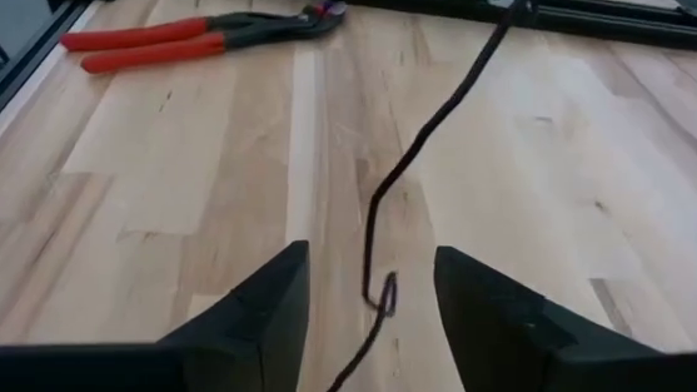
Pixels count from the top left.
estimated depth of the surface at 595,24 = 0.472 meters
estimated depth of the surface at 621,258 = 0.256 meters
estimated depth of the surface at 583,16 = 0.478 meters
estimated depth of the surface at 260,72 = 0.322 meters
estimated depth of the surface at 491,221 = 0.258 meters
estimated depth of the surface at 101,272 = 0.192 meters
